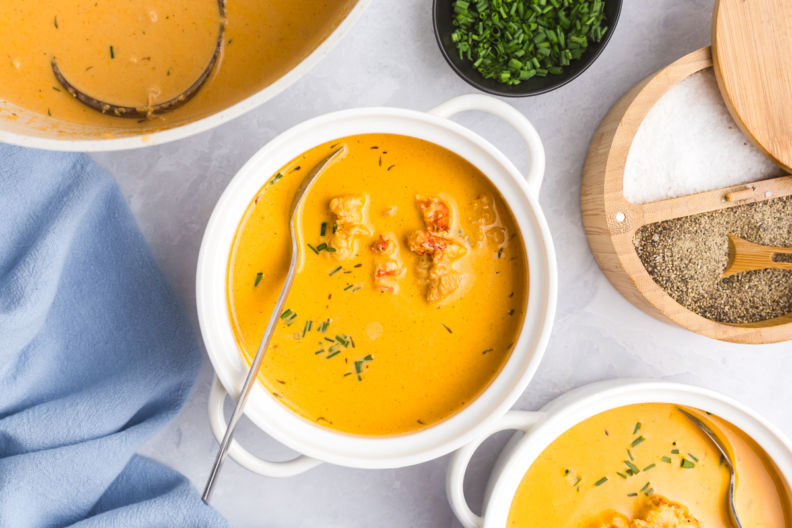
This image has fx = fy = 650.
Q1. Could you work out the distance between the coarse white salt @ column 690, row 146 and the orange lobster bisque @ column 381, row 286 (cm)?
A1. 16.8 cm

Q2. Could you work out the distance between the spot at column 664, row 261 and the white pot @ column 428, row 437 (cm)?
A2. 14.4 cm

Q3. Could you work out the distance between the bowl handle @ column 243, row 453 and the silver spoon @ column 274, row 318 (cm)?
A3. 6.5 cm

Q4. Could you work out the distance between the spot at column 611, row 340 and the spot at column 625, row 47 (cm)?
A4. 15.0 cm

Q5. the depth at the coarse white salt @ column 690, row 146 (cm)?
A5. 32.0 cm

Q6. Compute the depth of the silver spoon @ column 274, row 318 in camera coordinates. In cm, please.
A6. 27.9 cm

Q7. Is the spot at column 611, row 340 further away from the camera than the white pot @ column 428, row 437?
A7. yes

